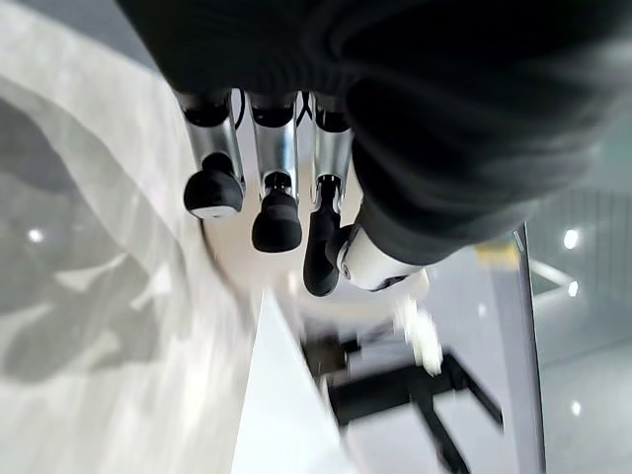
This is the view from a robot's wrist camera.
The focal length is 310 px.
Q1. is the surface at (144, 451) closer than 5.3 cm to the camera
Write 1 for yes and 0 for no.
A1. 0

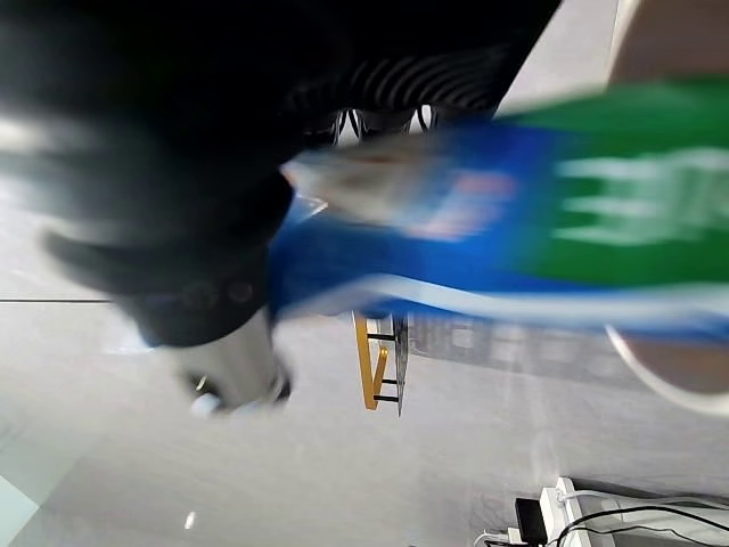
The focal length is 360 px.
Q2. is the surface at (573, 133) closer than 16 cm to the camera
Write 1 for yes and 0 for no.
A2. 1

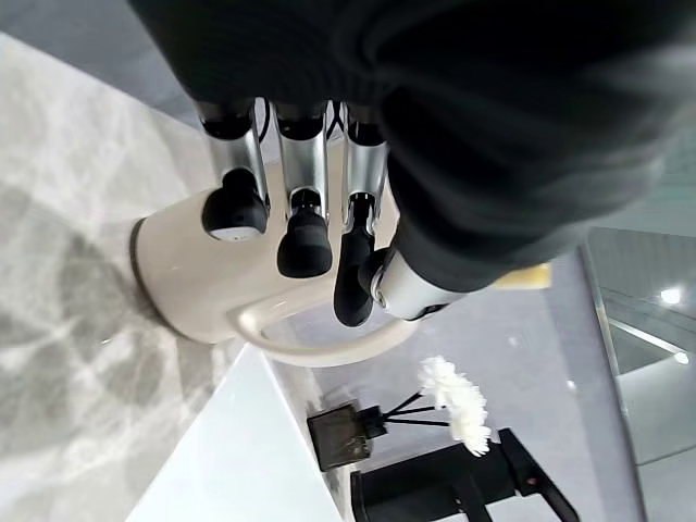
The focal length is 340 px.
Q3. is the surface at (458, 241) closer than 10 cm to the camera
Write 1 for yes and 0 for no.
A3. 1

